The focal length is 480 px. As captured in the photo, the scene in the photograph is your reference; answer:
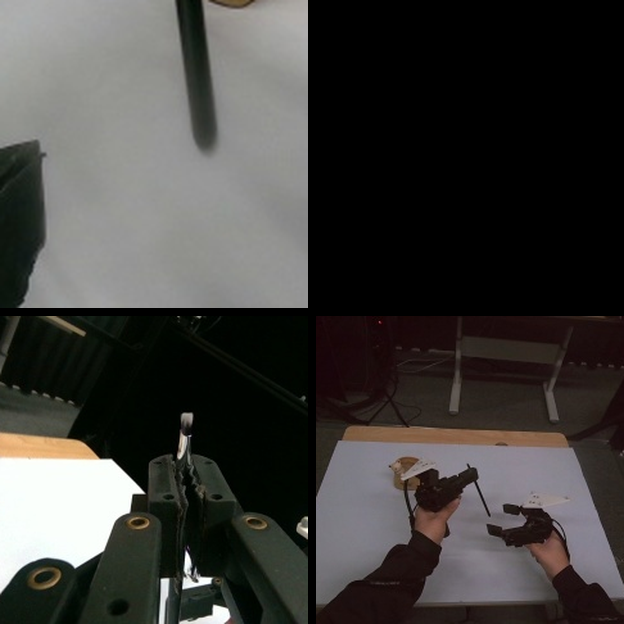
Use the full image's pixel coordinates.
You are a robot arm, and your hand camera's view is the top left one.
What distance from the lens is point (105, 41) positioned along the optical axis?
0.36 meters

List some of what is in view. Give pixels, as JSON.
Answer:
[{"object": "rod", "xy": [189, 27]}]

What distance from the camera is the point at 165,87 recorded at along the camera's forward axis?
30.3 cm

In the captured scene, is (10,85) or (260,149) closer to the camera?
(260,149)

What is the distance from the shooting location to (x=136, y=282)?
0.712ft

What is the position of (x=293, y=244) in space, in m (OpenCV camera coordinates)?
(0.061, 0.040, 0.209)

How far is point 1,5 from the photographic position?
43.5cm

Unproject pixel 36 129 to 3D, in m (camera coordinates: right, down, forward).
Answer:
(-0.073, -0.015, 0.306)

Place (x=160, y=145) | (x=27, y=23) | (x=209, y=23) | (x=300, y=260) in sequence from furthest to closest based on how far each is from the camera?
(x=27, y=23) > (x=209, y=23) > (x=160, y=145) > (x=300, y=260)

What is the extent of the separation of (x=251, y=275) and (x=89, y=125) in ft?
0.46

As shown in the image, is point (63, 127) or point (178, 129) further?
point (63, 127)

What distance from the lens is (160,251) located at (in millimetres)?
224

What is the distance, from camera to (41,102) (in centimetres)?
32.4

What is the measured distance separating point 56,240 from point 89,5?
22.5 centimetres

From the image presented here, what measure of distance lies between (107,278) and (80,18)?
235mm

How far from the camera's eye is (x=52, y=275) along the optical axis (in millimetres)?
230

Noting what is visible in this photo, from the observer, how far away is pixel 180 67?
0.31 metres

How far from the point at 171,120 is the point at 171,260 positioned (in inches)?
3.63
